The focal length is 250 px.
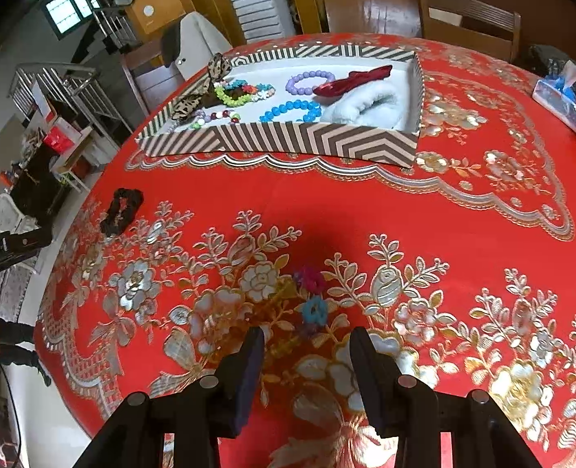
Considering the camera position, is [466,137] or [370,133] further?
[466,137]

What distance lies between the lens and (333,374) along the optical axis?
12.4 cm

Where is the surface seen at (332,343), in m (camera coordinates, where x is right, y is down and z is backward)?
(0.025, 0.062, -0.133)

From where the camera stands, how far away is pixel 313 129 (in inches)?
7.36

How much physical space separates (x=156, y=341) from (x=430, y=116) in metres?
0.334

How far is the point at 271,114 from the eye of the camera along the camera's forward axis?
0.262m

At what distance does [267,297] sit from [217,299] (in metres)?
0.037

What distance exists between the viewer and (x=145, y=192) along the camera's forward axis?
262 millimetres

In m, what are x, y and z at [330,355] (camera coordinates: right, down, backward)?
(0.024, 0.068, -0.130)

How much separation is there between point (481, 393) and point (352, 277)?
0.105 metres

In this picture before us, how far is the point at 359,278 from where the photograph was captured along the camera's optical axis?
5.91 inches

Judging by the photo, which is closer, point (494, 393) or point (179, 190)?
point (494, 393)

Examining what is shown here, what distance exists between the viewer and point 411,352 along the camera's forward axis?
0.119m

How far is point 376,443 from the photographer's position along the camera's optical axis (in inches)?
3.76

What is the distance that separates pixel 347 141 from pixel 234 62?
1.069 ft

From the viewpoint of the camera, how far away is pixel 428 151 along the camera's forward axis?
7.63 inches

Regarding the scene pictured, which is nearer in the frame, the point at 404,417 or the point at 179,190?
the point at 404,417

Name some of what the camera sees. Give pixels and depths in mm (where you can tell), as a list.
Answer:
- small flower-bead bracelet (315, 311)
- red scrunchie (354, 80): 228 mm
- tissue pack (558, 94)
- striped tray (284, 137): 207 mm
